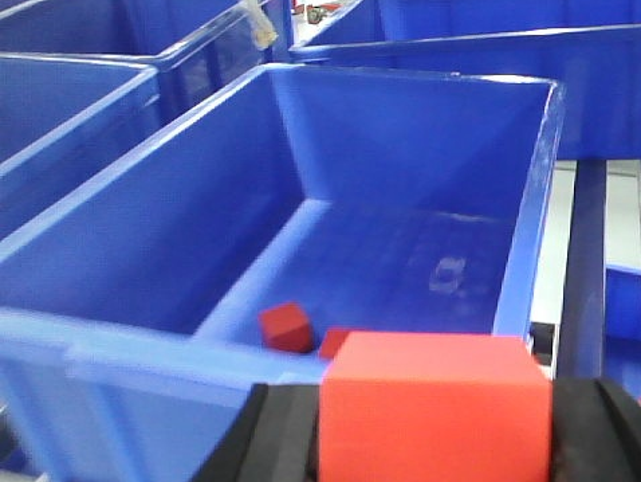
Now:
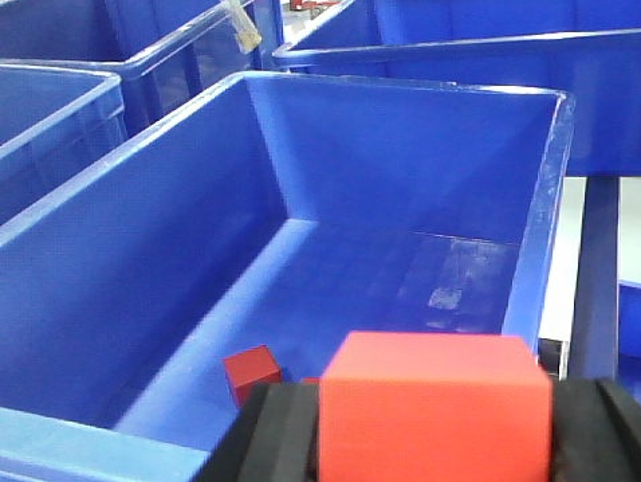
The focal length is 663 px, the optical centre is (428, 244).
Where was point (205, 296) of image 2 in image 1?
[235, 264]
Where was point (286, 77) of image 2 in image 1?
[306, 68]
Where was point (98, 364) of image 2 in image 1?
[148, 318]
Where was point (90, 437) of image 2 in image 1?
[179, 344]
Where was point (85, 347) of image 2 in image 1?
[138, 301]
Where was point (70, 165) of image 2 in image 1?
[113, 147]
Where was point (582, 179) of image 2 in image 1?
[573, 165]
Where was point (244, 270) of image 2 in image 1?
[268, 243]
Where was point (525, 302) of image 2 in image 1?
[524, 248]
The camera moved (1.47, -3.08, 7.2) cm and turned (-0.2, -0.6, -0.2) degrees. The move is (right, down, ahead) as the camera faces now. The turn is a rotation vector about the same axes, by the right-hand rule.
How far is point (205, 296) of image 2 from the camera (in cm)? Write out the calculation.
In image 1: (235, 264)
Lens distortion: small
With the camera's turn undone = (235, 264) rotated by (0.2, 0.6, 0.2) degrees = (242, 261)
Shift in x = 242 - 205 = 37 px
Pixels from centre = 242 - 428 = -186 px
Depth = (focal length * move right - pixels from centre * move ahead) / shift = (663 * 1.47 - (-186) * 7.2) / 37 = (974.61 - (-1339.2)) / 37 = 2313.81 / 37 = 62.5 cm
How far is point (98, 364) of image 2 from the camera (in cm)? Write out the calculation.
In image 1: (148, 318)
Lens distortion: small
With the camera's turn undone = (148, 318) rotated by (0.2, 0.6, 0.2) degrees = (156, 314)
Shift in x = 156 - 98 = 58 px
Pixels from centre = 156 - 428 = -272 px
Depth = (focal length * move right - pixels from centre * move ahead) / shift = (663 * 1.47 - (-272) * 7.2) / 58 = (974.61 - (-1958.4)) / 58 = 2933.01 / 58 = 50.6 cm
